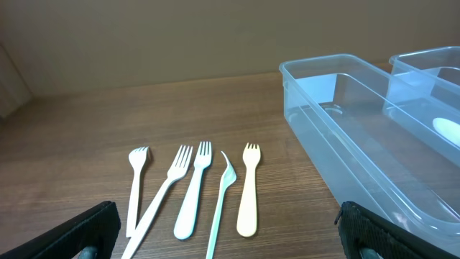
(1) In this image, is the white fork at [184, 226] less than 10 cm from the tips of the fingers? Answer in JSON.
Solution: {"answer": false}
